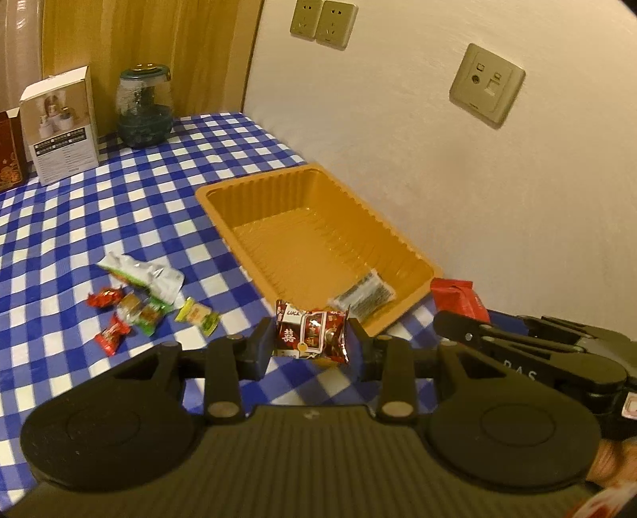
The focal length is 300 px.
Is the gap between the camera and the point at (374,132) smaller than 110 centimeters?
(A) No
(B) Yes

B

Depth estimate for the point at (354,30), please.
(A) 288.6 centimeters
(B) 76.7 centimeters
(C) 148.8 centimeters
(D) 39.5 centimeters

D

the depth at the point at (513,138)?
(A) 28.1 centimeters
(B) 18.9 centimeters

A

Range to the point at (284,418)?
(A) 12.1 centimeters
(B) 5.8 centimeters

B

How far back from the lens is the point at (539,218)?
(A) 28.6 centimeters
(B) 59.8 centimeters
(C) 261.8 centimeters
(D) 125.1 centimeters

A

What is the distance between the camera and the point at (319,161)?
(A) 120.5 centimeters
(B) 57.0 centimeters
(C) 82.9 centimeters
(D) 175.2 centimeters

B

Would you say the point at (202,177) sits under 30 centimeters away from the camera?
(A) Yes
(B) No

B

